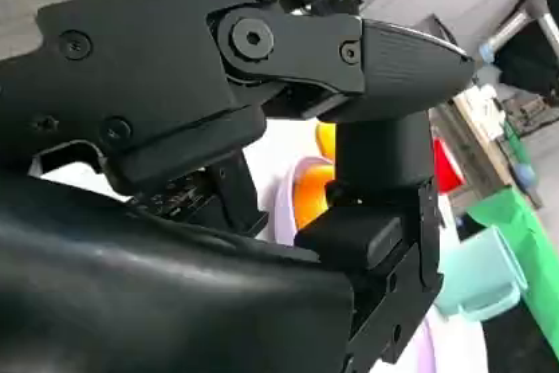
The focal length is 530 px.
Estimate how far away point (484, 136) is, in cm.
210.0
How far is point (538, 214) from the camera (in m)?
2.881
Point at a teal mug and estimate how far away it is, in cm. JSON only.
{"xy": [483, 274], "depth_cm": 56.6}
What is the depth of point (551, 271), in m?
1.090
